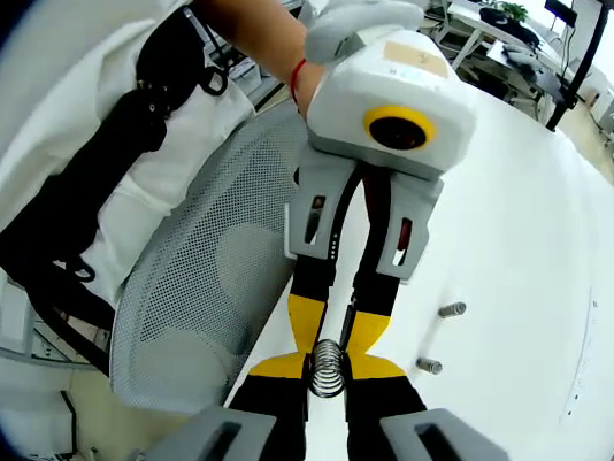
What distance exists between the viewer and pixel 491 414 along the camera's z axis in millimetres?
194

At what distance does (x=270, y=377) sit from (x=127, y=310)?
0.722ft

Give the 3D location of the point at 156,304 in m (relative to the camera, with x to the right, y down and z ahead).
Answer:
(-0.173, 0.081, 0.230)

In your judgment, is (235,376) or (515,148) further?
(515,148)

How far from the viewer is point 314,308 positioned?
0.129m

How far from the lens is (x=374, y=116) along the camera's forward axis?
0.264 feet

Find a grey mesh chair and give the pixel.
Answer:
[197, 289]

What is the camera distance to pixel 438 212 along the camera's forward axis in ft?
1.111

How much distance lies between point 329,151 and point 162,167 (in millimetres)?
140

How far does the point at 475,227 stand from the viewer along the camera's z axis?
1.046ft

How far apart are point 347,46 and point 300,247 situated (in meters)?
0.103

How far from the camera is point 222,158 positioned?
0.269 metres

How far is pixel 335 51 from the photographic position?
84mm

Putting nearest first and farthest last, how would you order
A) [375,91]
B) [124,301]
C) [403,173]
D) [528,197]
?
1. [375,91]
2. [403,173]
3. [124,301]
4. [528,197]

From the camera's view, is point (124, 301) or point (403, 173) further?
point (124, 301)

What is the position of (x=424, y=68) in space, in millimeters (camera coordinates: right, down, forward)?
(41, -61, 67)

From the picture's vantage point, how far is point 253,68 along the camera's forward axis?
139.8 cm

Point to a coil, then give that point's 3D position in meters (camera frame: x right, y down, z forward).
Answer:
(328, 368), at (0.009, 0.064, 0.100)

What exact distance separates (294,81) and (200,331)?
0.292 metres
